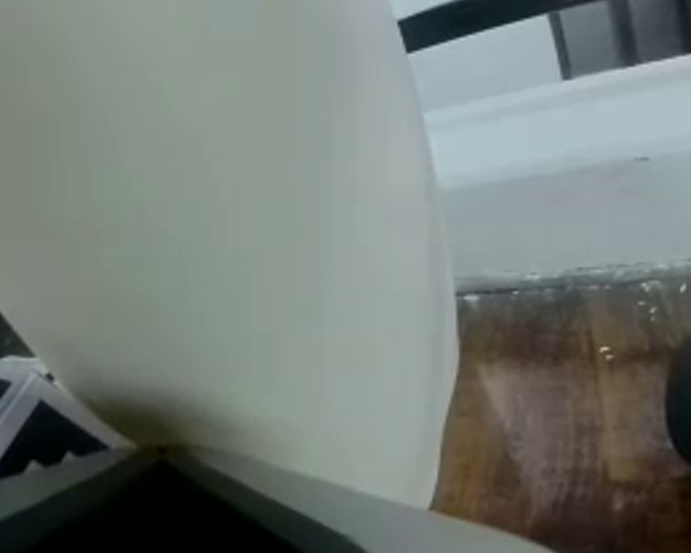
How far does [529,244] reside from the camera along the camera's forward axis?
14.90 inches

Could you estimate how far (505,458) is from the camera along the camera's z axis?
0.273m

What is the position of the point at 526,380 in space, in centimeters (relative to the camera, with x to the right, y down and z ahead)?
(13.7, 7.6, 31.7)

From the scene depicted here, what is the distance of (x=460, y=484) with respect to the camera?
0.879 feet

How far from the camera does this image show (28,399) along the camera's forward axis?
3.67 inches

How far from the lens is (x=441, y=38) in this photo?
376mm

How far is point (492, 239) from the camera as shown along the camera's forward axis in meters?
0.387

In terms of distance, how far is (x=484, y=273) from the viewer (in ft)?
1.320

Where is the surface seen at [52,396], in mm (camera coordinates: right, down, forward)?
(-85, 40, 98)

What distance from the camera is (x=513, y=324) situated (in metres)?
0.364

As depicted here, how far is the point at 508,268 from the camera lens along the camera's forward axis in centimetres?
39.3
